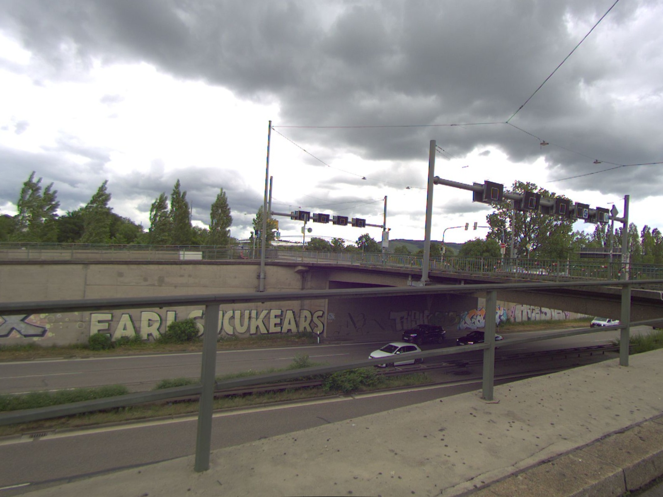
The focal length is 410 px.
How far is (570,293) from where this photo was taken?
19.2 metres

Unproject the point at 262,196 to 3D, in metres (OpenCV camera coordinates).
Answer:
(-5.90, -4.31, 35.07)

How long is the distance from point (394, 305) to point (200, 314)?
19.9 m

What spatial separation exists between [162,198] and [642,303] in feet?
130

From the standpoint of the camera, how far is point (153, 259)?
31029 mm

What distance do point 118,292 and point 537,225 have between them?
7436 centimetres

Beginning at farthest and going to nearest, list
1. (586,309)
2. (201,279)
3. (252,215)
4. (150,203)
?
(252,215)
(150,203)
(201,279)
(586,309)

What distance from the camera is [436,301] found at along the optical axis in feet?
152

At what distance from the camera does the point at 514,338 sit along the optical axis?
4070 cm

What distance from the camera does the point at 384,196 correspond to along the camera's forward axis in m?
64.4

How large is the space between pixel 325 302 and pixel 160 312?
14.4 meters

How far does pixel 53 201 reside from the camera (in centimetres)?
4220

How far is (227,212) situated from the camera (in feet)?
147

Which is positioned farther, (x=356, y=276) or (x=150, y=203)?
(x=150, y=203)

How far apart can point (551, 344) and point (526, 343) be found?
225cm

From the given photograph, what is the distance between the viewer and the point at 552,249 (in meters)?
78.6

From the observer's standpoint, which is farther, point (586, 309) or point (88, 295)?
point (88, 295)

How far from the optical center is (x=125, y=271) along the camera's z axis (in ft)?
98.9

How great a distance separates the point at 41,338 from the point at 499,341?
3697 centimetres

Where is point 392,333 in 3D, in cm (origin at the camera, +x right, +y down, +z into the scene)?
(601, 812, 4042)

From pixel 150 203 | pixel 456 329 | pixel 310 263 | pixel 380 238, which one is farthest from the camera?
pixel 380 238

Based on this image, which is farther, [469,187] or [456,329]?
[456,329]

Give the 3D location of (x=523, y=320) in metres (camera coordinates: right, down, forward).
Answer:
(25.31, 9.20, 53.75)
